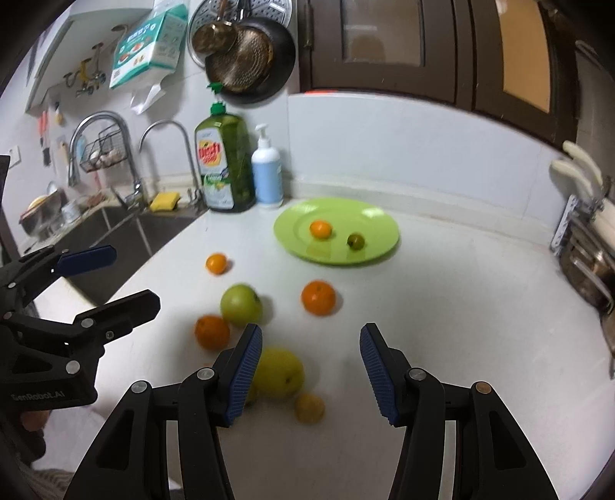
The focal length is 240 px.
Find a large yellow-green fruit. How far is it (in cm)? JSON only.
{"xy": [278, 377], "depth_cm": 18.0}
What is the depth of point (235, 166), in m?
0.442
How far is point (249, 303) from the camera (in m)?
0.248
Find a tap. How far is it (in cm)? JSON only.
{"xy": [199, 198], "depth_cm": 54.1}
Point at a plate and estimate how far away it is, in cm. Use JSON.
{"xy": [349, 215], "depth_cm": 46.7}
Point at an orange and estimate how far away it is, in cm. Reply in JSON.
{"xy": [319, 294], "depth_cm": 26.8}
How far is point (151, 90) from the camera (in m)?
0.387
